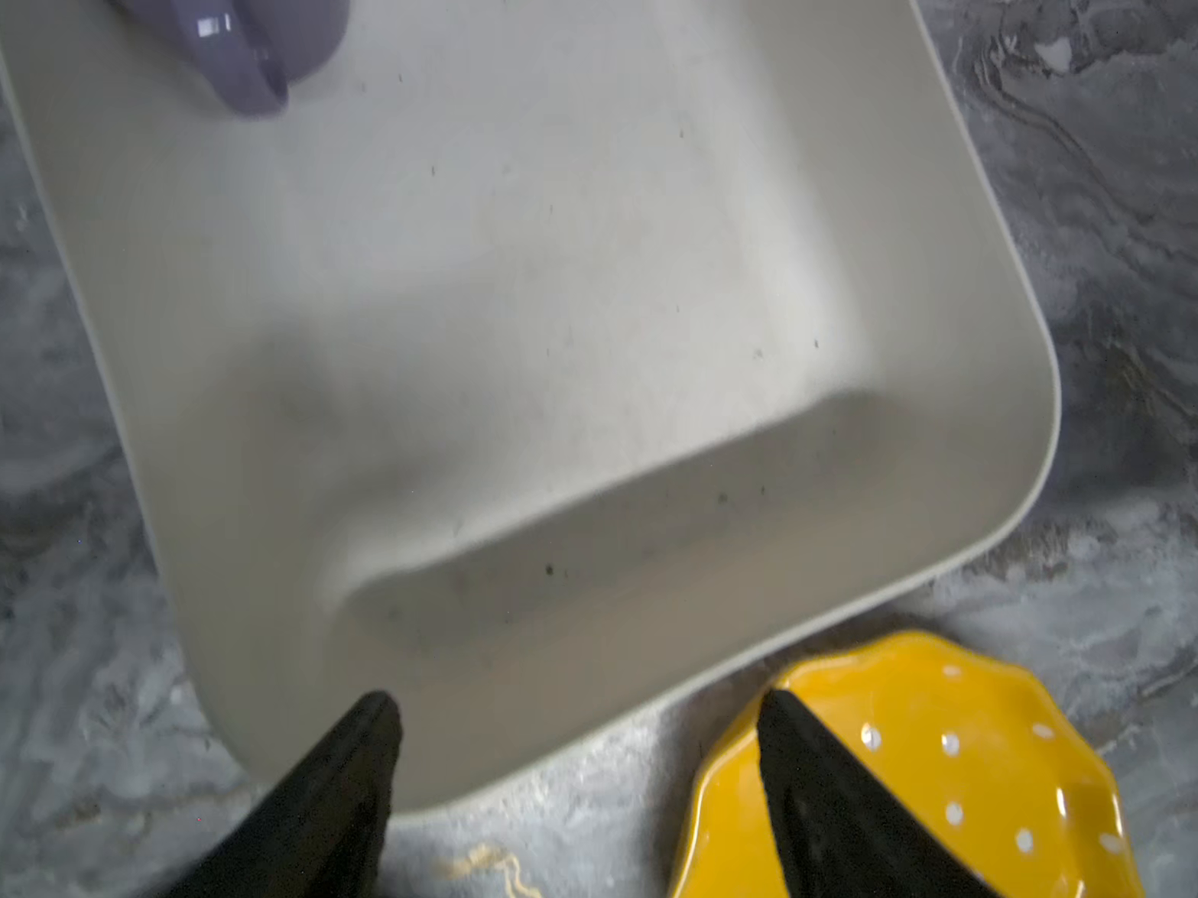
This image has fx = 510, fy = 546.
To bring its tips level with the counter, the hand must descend 4.5 inches.
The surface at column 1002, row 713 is 0.7 inches above the counter.
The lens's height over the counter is 8.4 inches.
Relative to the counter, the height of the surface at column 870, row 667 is 0.8 inches.
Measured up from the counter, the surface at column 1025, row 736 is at 0.7 inches.
